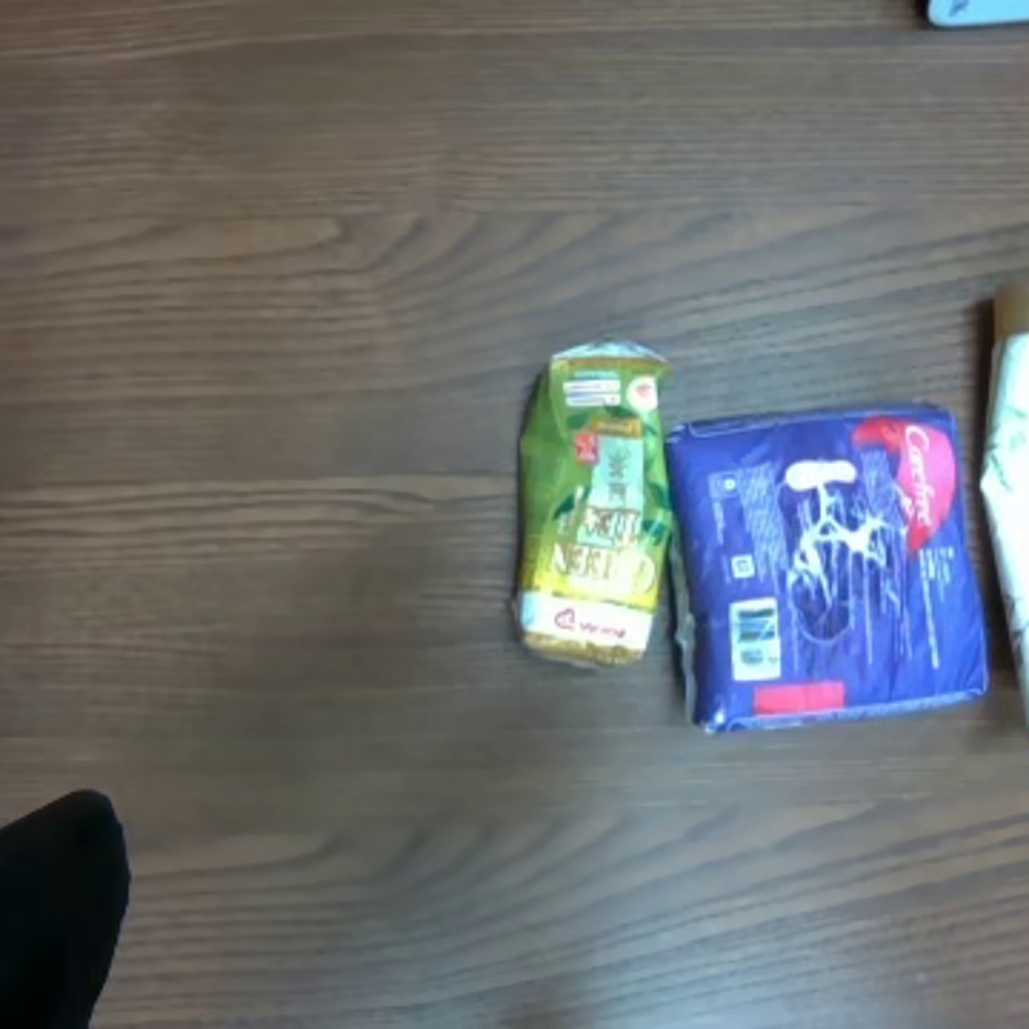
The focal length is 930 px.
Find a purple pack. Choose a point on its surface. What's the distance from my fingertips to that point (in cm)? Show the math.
Where the fingertips would meet: pixel (584, 846), depth ≈ 9.5 cm
Purple pack: pixel (830, 630), depth ≈ 37.7 cm
Ahead = object depth - fingertip depth = 37.7 - 9.5 = 28.2 cm
Right of the fingertips ≈ 9.7 cm
Down from the fingertips ≈ 1.2 cm
Distance = √(ahead² + right² + down²) = √(28.2² + 9.7² + 1.2²) = 29.8 cm
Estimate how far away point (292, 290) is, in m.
0.43
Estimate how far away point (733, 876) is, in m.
0.43
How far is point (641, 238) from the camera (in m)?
0.44
